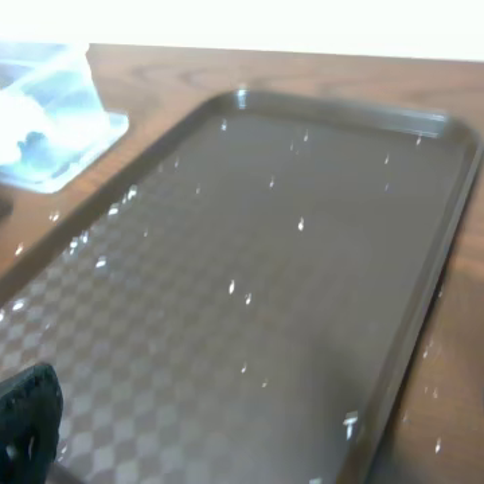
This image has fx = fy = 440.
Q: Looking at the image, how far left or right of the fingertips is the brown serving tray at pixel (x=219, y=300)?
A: 3.5 centimeters left
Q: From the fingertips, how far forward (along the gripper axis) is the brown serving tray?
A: 19.1 centimeters
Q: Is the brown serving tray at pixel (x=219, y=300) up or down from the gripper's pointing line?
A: down
